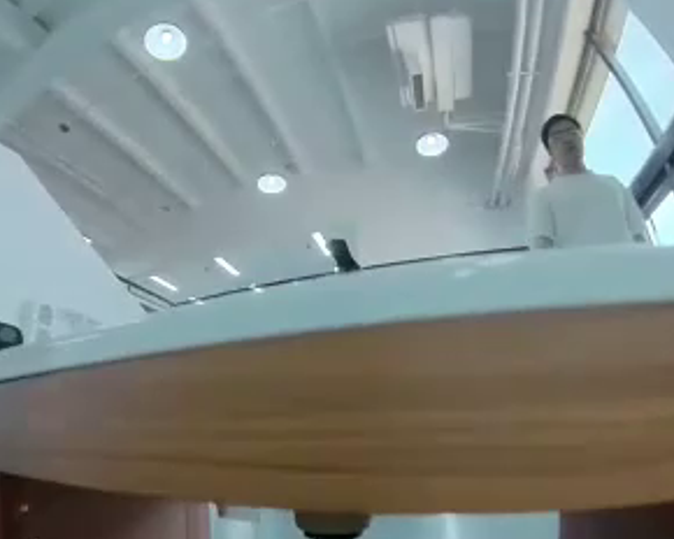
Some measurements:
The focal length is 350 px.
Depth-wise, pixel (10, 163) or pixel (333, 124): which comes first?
Pixel (10, 163)
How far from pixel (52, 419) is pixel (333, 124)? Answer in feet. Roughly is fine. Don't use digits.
Twenty-four feet
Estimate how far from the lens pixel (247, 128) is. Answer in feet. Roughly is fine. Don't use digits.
Twenty-three feet
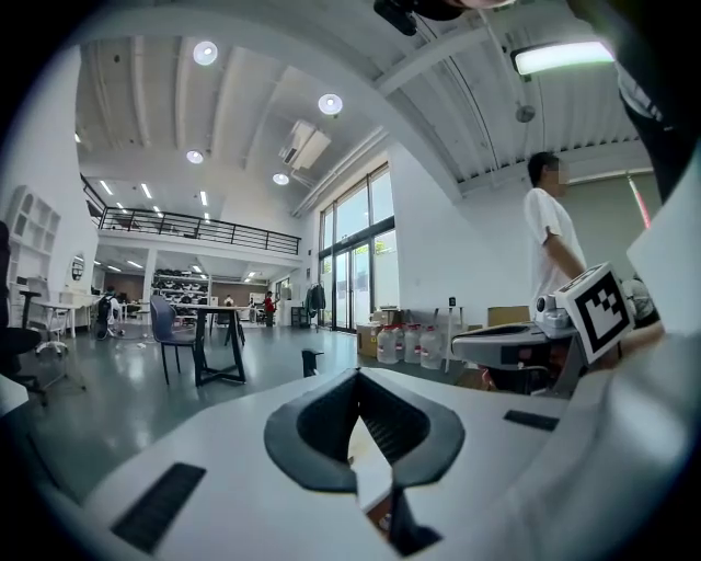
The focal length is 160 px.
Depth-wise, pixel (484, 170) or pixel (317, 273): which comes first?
Pixel (484, 170)
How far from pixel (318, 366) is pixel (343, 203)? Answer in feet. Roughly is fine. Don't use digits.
Sixteen feet
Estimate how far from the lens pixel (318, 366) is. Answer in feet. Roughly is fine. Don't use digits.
Seven feet
